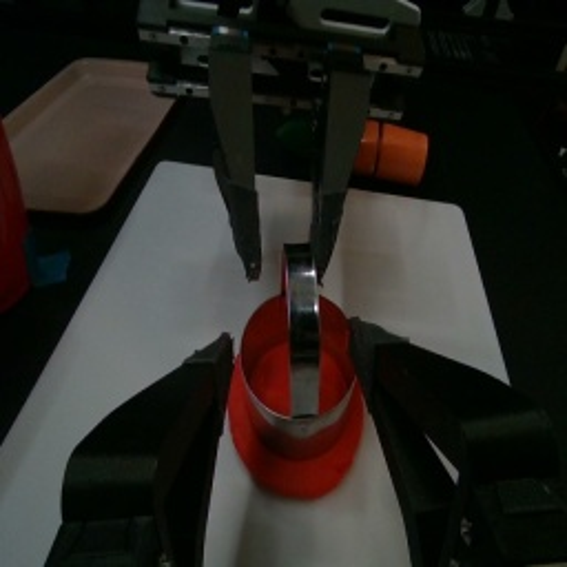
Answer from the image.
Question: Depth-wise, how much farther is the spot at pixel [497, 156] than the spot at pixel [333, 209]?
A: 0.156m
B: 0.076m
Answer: A

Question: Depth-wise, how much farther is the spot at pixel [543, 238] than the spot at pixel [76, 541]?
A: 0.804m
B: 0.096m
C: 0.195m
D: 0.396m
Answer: C

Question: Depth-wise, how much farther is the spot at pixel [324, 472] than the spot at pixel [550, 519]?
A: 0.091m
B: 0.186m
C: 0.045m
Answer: A

